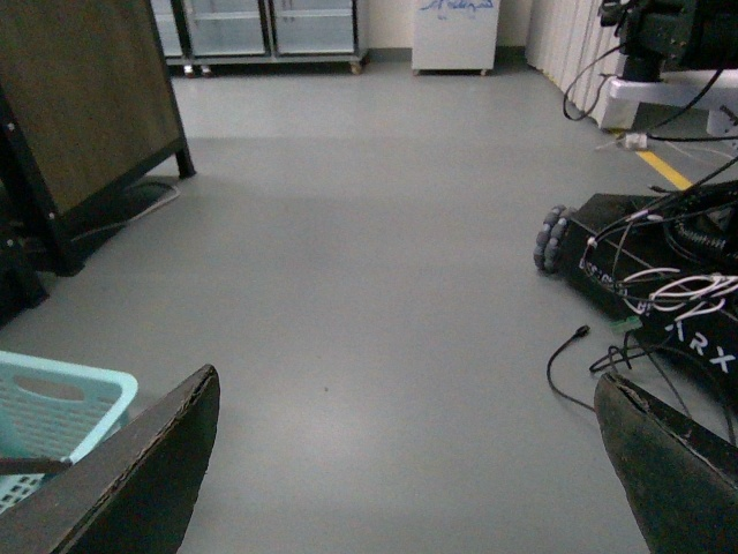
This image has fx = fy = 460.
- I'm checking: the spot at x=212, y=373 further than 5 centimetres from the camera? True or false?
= true
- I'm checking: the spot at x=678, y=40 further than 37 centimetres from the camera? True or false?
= true
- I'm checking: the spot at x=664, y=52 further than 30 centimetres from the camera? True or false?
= true
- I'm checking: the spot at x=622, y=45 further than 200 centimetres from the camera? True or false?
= false
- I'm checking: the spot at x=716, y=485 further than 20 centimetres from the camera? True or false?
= false
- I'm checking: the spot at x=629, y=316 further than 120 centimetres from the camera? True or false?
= false
